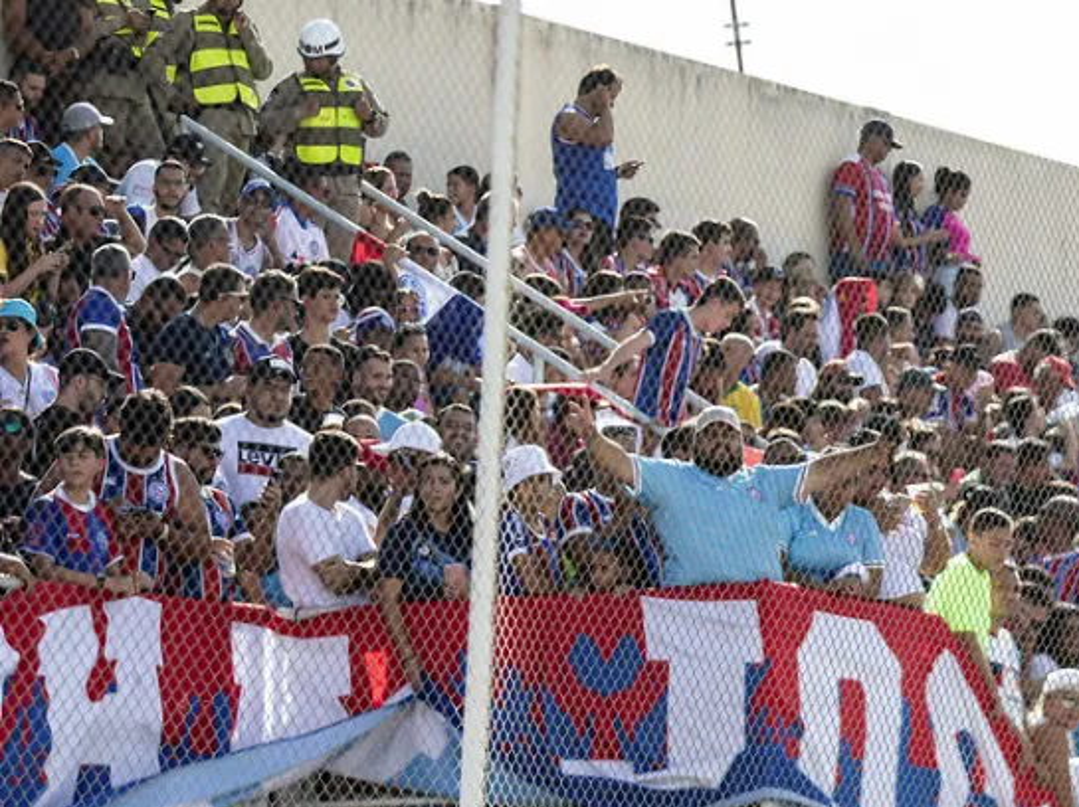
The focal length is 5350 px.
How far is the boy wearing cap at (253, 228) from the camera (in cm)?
1996.9
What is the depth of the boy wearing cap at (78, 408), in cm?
1560.2
